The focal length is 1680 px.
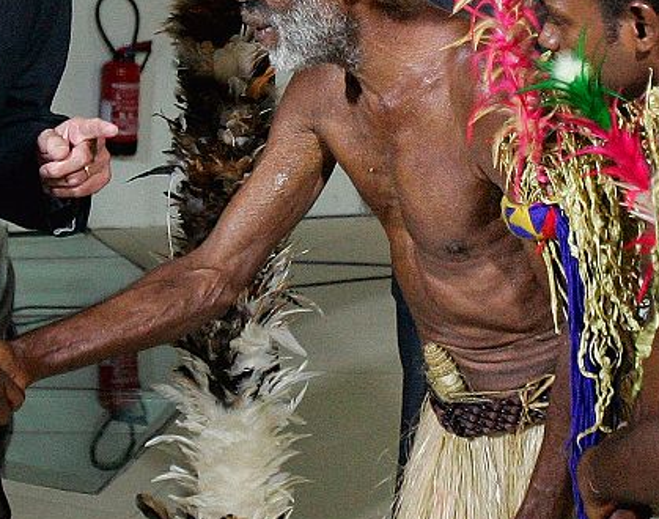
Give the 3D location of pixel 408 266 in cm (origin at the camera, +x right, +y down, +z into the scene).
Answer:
(11, 1, 233)

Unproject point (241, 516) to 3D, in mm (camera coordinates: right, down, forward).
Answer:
(-156, 453, 2980)

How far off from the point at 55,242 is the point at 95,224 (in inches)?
24.5

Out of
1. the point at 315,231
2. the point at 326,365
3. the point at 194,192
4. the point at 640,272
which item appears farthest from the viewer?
the point at 315,231

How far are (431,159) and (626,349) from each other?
46 centimetres

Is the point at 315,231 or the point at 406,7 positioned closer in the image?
the point at 406,7

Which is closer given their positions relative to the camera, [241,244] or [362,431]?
[241,244]

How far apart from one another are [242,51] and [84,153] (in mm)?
538

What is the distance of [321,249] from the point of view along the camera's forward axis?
31.2ft

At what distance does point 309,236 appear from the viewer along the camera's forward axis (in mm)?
10079

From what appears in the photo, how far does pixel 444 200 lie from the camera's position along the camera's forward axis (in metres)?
2.23

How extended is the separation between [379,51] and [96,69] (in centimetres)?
815

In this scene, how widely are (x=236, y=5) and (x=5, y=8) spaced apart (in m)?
0.59

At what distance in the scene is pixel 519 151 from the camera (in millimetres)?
1783

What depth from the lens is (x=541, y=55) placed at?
1740 millimetres

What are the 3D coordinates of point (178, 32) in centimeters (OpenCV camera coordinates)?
(-26, -40, 290)

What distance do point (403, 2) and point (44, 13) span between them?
596mm

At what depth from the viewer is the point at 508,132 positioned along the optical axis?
1901 millimetres

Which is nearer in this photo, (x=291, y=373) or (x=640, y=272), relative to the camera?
(x=640, y=272)

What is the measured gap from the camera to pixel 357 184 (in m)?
2.36

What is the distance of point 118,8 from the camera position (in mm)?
10315

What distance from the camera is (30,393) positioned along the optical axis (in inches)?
245

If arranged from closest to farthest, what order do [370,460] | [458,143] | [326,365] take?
[458,143] < [370,460] < [326,365]
